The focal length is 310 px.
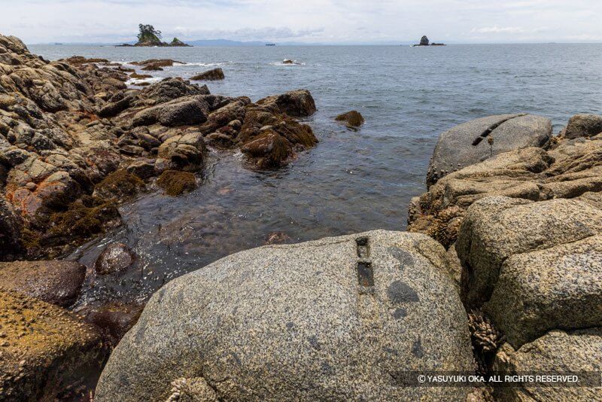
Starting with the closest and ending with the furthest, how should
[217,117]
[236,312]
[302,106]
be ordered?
[236,312], [217,117], [302,106]

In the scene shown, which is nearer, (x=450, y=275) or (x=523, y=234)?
(x=523, y=234)

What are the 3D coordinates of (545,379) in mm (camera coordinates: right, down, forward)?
(3056, 2220, 3875)

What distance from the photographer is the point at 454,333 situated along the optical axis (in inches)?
189

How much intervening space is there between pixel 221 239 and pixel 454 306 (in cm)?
806

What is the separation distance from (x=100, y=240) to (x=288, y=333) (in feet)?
30.6

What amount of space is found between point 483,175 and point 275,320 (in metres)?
8.24

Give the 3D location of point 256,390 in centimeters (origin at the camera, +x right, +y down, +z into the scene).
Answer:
(-64, 273, 448)

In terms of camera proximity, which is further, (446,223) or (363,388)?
(446,223)

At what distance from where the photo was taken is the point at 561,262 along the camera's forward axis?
4.11 meters

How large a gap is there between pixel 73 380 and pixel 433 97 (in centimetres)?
4056

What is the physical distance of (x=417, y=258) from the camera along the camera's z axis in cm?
568

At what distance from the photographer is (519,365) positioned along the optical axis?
163 inches

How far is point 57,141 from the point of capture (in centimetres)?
1471

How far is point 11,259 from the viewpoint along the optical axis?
380 inches

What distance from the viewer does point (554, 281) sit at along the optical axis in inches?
158

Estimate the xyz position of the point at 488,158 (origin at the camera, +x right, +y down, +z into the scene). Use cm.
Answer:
(749, -170, 1239)

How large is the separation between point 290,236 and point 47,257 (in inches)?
312

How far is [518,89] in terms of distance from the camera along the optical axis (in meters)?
40.8

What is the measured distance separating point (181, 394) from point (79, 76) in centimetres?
3775

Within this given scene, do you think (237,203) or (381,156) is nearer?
(237,203)

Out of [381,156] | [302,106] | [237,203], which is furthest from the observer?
[302,106]

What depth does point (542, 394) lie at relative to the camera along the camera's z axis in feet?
12.6
